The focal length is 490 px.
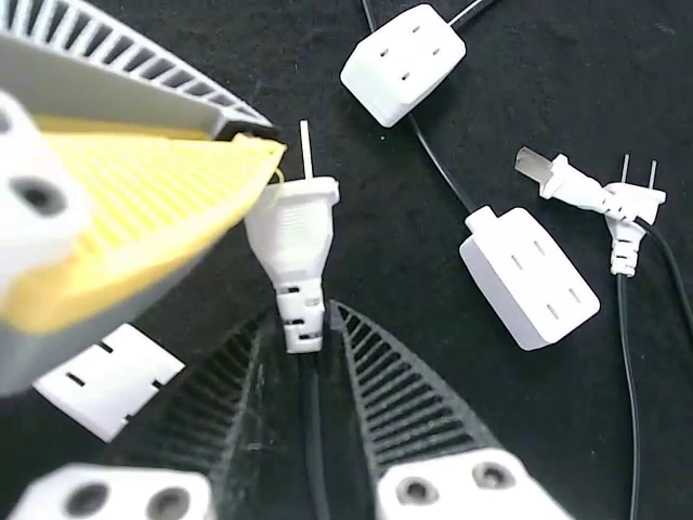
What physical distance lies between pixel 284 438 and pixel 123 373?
55mm

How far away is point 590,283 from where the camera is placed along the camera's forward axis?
0.690ft

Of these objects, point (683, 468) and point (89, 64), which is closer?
point (89, 64)

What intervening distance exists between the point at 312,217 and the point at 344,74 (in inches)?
4.23

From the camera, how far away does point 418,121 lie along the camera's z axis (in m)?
0.216

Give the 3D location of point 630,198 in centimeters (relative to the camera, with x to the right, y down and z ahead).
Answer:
(12.4, -2.3, 21.1)

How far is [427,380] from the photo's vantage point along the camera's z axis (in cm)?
10.0

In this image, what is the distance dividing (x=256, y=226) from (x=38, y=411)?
0.106 metres

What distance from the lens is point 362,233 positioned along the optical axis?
0.196 metres

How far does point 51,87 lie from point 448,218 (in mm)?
156

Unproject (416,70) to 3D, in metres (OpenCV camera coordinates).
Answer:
(0.030, -0.072, 0.194)

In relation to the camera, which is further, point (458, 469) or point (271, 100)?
point (271, 100)

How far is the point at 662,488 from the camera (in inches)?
7.55

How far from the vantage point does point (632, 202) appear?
210 millimetres

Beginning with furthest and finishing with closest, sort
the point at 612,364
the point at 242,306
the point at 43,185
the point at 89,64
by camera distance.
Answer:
the point at 612,364 → the point at 242,306 → the point at 89,64 → the point at 43,185

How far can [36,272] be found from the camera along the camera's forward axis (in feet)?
0.191

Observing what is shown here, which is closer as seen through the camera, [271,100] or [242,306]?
[242,306]

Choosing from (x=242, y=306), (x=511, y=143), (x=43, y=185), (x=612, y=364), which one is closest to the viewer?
(x=43, y=185)

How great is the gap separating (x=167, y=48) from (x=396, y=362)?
165 mm

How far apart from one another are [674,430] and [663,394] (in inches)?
0.57

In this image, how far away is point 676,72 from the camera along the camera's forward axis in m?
0.255

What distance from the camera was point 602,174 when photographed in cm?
22.7

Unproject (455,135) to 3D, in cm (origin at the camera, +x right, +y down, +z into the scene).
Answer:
(5.1, -5.2, 21.8)
